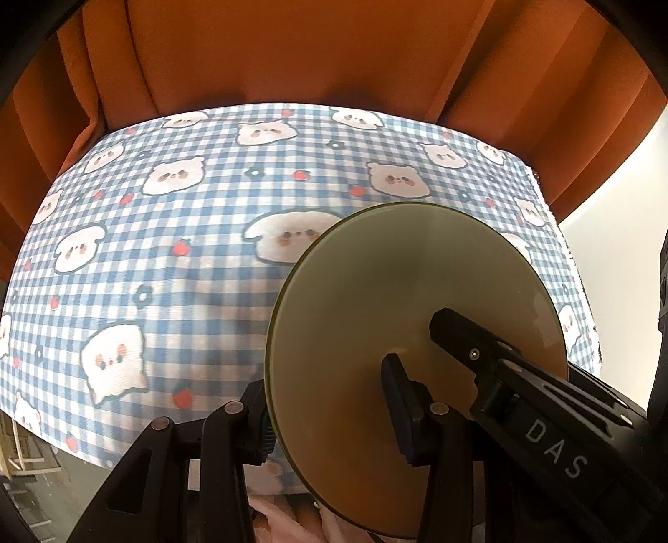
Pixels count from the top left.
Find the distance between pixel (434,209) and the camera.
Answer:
100 millimetres
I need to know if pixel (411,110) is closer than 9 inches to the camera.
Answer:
No
